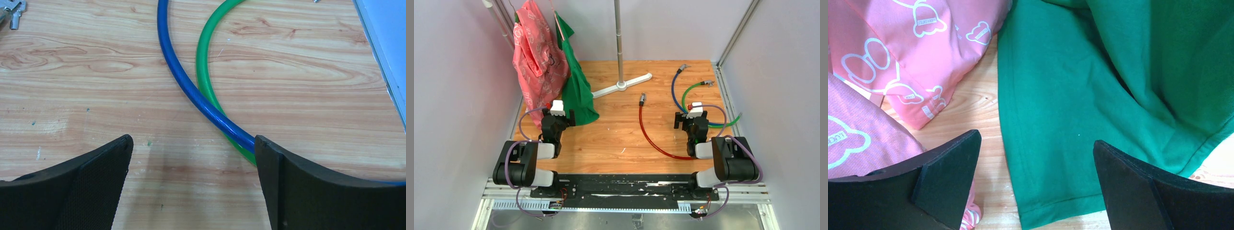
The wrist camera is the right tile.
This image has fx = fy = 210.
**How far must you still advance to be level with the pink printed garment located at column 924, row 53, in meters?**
About 0.083 m along the axis.

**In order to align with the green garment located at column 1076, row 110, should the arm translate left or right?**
Confirmed: right.

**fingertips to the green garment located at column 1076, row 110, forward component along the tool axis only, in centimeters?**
7.4 cm along the approach axis.

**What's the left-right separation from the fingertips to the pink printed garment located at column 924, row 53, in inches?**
From here, 4.0 in to the left.

